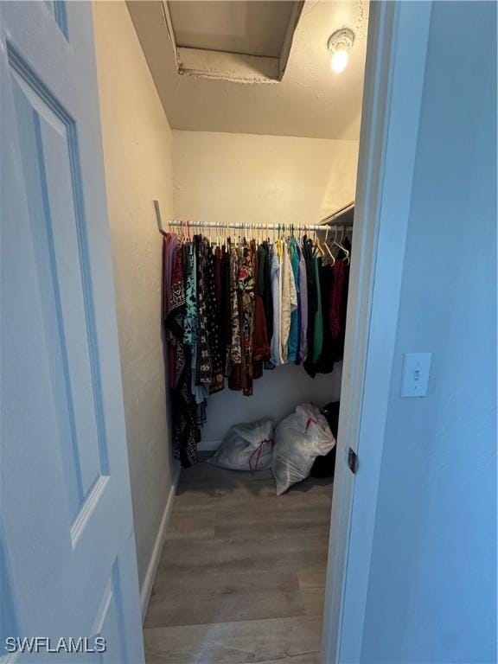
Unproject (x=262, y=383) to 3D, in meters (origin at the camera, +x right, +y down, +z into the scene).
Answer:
(0.11, 0.42, 2.30)

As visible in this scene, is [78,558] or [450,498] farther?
[450,498]

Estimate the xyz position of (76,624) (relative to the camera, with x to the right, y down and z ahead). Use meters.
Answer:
(-0.30, 0.51, 0.49)

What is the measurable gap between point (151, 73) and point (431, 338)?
170 centimetres

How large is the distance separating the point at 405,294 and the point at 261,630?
1436mm

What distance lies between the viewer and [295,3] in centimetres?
108

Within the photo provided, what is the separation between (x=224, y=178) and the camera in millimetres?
2002

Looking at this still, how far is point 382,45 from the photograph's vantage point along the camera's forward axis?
0.57 meters

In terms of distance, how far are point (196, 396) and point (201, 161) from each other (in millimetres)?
1607

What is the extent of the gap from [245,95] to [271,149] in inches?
19.1

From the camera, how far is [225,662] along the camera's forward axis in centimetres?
106

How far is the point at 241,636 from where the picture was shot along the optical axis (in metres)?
1.13

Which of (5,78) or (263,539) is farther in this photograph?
(263,539)

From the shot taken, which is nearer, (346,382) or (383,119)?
(383,119)

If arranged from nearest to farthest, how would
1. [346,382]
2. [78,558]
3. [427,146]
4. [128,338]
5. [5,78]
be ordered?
[5,78], [78,558], [427,146], [346,382], [128,338]

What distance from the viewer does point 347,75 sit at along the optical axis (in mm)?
1385

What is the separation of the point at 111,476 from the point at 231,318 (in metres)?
1.15

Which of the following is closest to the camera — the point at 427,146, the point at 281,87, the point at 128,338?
the point at 427,146

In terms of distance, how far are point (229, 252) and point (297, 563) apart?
67.4 inches

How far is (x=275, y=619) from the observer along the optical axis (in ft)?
3.90

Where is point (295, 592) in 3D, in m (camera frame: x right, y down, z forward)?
(0.21, 1.20, 1.29)

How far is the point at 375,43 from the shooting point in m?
0.59

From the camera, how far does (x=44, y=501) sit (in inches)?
15.6
